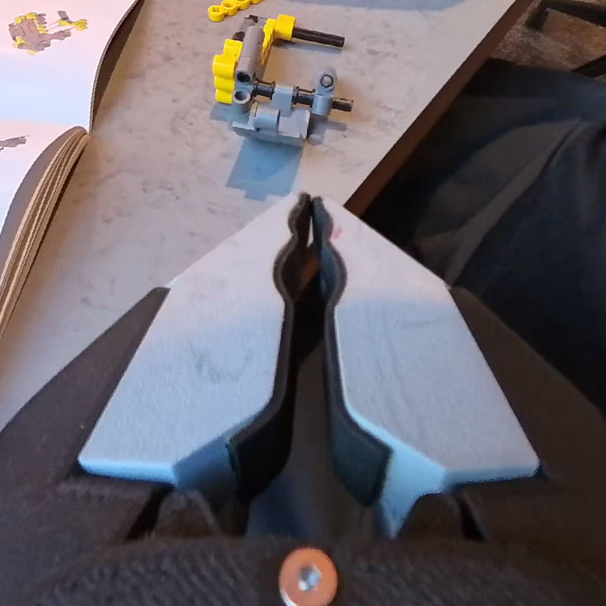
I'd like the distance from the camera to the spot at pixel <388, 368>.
~80 mm

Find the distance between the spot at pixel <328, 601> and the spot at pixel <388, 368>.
~35 mm

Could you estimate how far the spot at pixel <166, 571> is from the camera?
~55 mm

